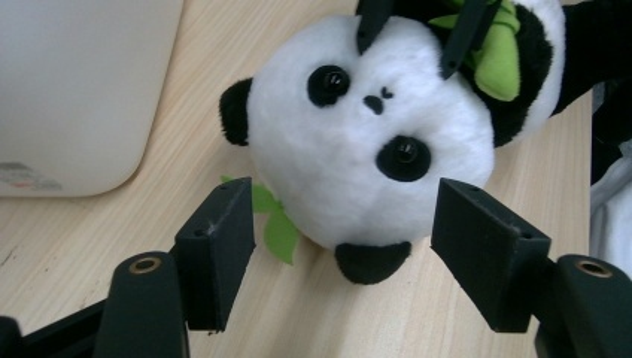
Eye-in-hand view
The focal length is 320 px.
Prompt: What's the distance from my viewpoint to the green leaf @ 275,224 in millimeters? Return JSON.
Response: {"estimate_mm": 204}

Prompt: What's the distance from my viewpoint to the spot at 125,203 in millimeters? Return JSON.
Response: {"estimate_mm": 215}

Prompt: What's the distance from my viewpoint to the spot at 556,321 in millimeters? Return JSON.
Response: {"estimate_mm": 63}

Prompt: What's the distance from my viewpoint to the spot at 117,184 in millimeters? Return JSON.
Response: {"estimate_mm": 207}

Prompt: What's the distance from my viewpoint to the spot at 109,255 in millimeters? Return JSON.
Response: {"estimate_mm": 200}

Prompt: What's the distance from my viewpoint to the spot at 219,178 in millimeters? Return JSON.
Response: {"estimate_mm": 226}

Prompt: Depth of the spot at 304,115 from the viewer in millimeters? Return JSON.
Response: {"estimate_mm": 147}

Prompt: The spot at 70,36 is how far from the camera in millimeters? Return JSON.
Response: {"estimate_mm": 146}

